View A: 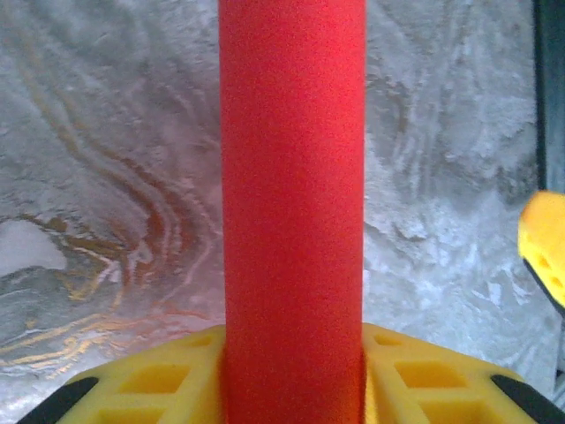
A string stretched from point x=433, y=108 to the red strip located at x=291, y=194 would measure 8.3 inches.
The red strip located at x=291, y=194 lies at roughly 2.3 inches from the camera.
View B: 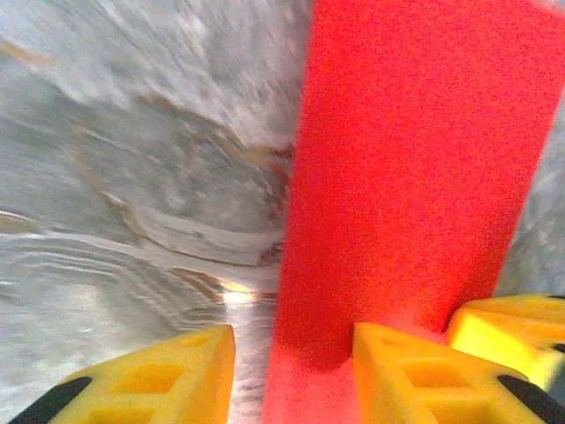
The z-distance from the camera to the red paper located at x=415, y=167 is 4.0 inches.
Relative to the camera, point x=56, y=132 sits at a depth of 2.9 inches.
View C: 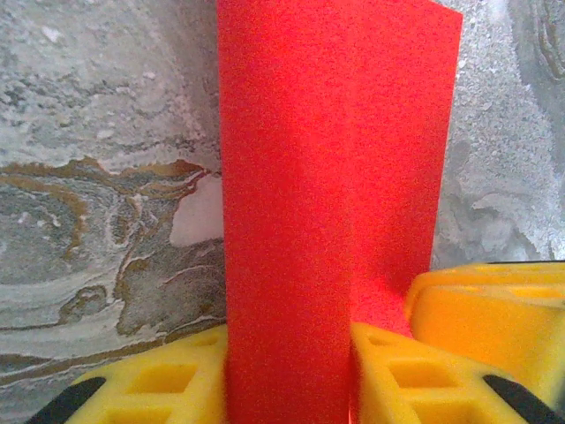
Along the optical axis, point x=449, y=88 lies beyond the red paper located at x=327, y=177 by 2.2 inches.
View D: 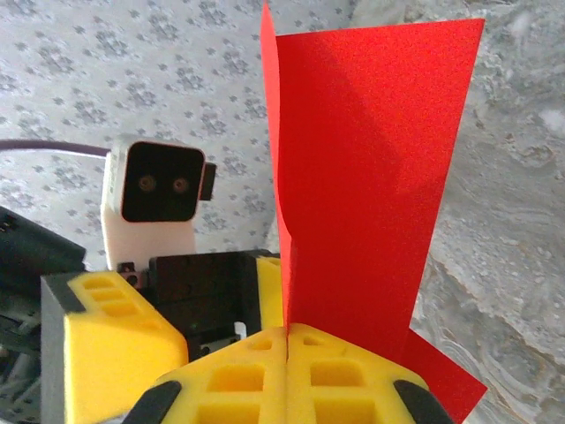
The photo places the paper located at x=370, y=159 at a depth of 3.4 inches.
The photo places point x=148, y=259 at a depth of 7.3 inches.
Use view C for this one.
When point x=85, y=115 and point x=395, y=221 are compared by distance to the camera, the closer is point x=85, y=115.
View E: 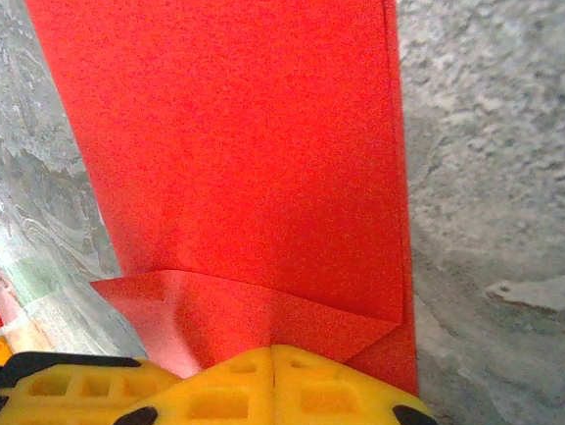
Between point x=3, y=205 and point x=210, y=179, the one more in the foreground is point x=210, y=179.
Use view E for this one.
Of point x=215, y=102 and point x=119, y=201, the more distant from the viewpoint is point x=119, y=201.
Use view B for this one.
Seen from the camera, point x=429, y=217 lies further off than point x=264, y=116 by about 0.9 inches.
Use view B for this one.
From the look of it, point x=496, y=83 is 4.0 inches from the camera.
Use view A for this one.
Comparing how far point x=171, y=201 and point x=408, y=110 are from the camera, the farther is point x=408, y=110.
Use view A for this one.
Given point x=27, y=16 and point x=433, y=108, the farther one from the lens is point x=433, y=108.
